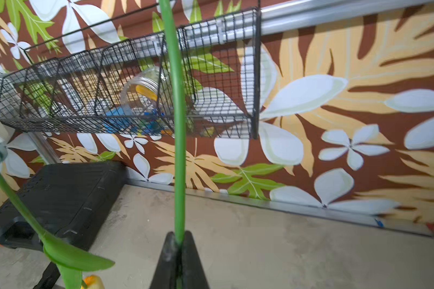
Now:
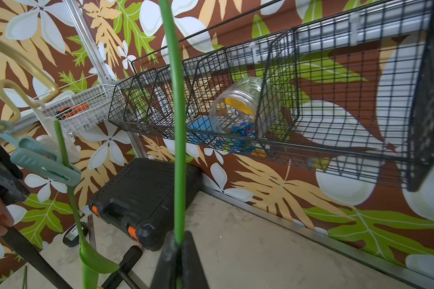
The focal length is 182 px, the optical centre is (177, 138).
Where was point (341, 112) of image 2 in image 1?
[221, 95]
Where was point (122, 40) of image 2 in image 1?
[6, 22]
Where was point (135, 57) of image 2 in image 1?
[28, 45]
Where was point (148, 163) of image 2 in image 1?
[62, 167]
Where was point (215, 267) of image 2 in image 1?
[145, 248]
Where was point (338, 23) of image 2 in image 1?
[210, 26]
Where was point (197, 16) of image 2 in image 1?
[99, 5]
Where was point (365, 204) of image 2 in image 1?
[245, 163]
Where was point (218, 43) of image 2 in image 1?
[123, 35]
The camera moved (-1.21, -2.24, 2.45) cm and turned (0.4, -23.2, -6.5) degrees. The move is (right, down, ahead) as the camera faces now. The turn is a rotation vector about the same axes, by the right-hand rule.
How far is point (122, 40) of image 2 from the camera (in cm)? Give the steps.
In image 1: (6, 22)
Lens distortion: small, but non-square pixels can throw off triangulation
Estimated depth ~ 57.9 cm
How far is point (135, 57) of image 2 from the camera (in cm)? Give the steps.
In image 1: (28, 45)
Lens distortion: small, but non-square pixels can throw off triangulation
Estimated depth ~ 57.9 cm
